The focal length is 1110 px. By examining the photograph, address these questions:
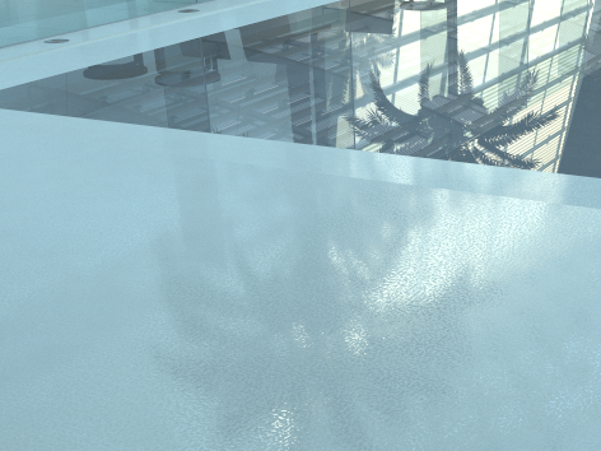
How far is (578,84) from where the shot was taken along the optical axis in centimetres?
725

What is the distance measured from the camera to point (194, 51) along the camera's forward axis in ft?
29.4

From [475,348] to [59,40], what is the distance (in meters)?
6.64

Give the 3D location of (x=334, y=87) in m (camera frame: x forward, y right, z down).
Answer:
(7.48, 0.23, -0.88)

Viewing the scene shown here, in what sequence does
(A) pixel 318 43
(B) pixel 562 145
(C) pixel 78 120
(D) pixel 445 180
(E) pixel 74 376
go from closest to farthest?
(E) pixel 74 376
(D) pixel 445 180
(B) pixel 562 145
(C) pixel 78 120
(A) pixel 318 43

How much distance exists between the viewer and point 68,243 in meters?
4.59

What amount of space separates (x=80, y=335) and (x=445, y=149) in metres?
2.74

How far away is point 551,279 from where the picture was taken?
394 centimetres

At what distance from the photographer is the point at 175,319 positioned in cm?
379

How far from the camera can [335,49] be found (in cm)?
882

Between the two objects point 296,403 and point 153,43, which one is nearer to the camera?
point 296,403

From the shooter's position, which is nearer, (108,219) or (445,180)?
(108,219)

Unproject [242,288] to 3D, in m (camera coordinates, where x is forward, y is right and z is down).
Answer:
(4.02, -0.21, 0.23)

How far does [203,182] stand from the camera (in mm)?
5337

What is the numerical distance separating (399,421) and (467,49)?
5992 mm

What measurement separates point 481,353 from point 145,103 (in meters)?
4.29

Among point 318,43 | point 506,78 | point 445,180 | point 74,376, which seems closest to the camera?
point 74,376

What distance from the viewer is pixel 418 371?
3.29 m

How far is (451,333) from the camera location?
3.54 metres

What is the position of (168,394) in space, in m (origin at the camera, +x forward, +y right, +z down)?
(3.25, -0.38, 0.49)

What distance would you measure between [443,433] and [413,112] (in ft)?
13.1

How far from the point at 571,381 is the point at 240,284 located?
137 centimetres

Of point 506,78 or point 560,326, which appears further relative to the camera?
point 506,78
